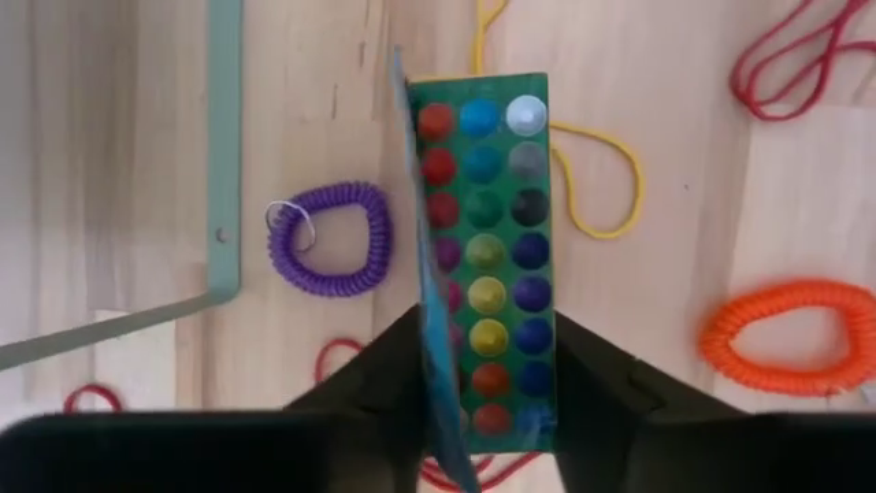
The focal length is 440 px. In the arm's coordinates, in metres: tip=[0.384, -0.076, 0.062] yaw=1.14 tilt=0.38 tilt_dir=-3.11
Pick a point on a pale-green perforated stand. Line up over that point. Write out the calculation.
Pale-green perforated stand: at (37, 348)
Where the gripper would land: (482, 328)
Error right in the picture ≈ -0.117 m
Error up in the picture ≈ -0.006 m
Picture right, in the arm's axes = (cos(yaw), sin(yaw)) = (cos(1.14), sin(1.14)) = (0.418, 0.909)
Picture up, in the arm's axes = (-sin(yaw), cos(yaw)) = (-0.909, 0.418)
Move = error right × picture right + error up × picture up = -0.117 × (0.418, 0.909) + (-0.006) × (-0.909, 0.418) = (-0.043, -0.109) m
Target = tip + move = (0.384, -0.076) + (-0.043, -0.109) = (0.341, -0.185) m
Distance to move = √((-0.043)² + (-0.109)²) = 0.117 m
Lined up already (within 0.02 m)? 0.117 ≥ 0.02, so no
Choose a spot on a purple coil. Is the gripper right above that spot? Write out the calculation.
Purple coil: at (351, 192)
Where the gripper would land: (482, 328)
Error right in the picture ≈ -0.059 m
Error up in the picture ≈ 0.042 m
Picture right, in the arm's axes = (cos(yaw), sin(yaw)) = (cos(1.14), sin(1.14)) = (0.418, 0.909)
Picture up, in the arm's axes = (-sin(yaw), cos(yaw)) = (-0.909, 0.418)
Move = error right × picture right + error up × picture up = -0.059 × (0.418, 0.909) + 0.042 × (-0.909, 0.418) = (-0.063, -0.036) m
Target = tip + move = (0.384, -0.076) + (-0.063, -0.036) = (0.321, -0.112) m
Distance to move = √((-0.063)² + (-0.036)²) = 0.073 m
Lined up (within 0.02 m)? 0.073 ≥ 0.02, so no
